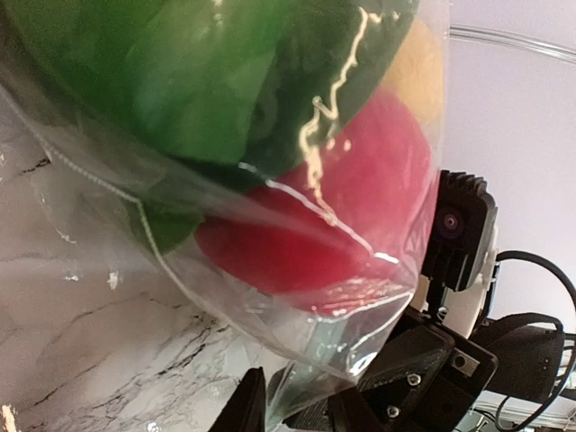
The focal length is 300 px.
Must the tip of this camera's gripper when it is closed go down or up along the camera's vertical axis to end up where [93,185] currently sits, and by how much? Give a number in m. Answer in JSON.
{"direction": "up", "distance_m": 0.063}

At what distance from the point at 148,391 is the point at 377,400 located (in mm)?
106

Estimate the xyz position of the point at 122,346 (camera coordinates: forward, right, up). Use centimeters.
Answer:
(8.8, -5.9, -4.3)

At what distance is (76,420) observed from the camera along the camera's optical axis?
0.228 feet

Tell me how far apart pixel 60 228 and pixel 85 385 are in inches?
2.10

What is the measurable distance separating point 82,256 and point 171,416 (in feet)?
0.304

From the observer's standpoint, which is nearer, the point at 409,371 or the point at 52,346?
the point at 52,346

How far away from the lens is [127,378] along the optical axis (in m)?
0.091

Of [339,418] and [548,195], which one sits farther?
[548,195]

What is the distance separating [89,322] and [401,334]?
13.7 centimetres

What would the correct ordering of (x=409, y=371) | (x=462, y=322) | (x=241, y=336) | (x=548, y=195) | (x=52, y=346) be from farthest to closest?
1. (x=548, y=195)
2. (x=241, y=336)
3. (x=462, y=322)
4. (x=409, y=371)
5. (x=52, y=346)

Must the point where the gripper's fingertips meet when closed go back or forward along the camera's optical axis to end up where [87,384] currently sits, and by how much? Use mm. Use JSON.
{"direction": "back", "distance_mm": 18}

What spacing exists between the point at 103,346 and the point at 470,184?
6.17 inches

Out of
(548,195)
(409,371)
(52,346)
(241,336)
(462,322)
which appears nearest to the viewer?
(52,346)

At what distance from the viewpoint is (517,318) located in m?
0.174

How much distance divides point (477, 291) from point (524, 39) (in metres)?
0.900

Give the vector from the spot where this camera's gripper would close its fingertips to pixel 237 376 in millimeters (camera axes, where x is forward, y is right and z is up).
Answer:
(73, -35, -40)

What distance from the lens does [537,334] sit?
6.07 inches

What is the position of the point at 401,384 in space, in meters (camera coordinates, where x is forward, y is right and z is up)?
(0.125, 0.052, -0.078)

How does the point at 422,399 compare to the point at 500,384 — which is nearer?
the point at 422,399

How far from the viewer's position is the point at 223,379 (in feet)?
0.501

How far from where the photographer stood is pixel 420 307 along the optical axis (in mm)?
153

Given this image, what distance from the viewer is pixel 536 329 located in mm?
158

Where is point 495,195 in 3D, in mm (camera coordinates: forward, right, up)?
(654, 512, 67)

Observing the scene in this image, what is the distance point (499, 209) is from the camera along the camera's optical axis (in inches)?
25.58

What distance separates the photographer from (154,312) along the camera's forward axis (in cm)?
10.1

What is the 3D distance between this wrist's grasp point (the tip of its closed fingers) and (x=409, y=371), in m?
0.056
